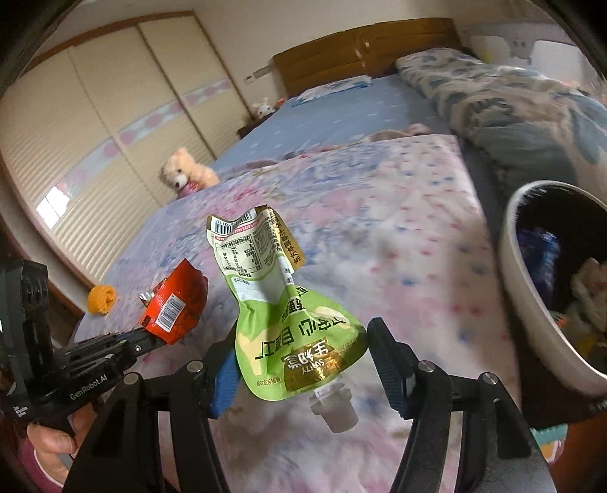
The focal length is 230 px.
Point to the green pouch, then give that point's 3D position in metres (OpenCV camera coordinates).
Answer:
(288, 326), at (-0.008, 0.029, 0.097)

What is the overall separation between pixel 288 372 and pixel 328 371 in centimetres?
1.7

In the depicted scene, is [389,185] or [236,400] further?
[389,185]

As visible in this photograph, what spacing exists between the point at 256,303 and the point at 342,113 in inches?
42.08

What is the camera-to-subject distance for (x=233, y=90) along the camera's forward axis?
2007 mm

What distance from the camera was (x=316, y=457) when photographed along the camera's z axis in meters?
0.098

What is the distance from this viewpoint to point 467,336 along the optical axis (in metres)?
0.112

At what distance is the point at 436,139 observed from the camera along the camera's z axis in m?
0.295

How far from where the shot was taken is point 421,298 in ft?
0.473

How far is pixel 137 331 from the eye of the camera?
0.142 metres

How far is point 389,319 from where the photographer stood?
145mm

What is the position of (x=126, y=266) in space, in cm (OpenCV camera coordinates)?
(-45.8, 1.7, 45.8)

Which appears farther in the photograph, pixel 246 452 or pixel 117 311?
pixel 117 311

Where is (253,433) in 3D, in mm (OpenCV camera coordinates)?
(-36, 114, 120)

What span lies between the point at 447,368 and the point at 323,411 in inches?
2.99

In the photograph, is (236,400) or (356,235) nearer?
(236,400)

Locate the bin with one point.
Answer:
(531, 303)

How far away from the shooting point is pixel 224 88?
1.879 meters

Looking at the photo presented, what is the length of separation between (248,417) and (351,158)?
35.2cm
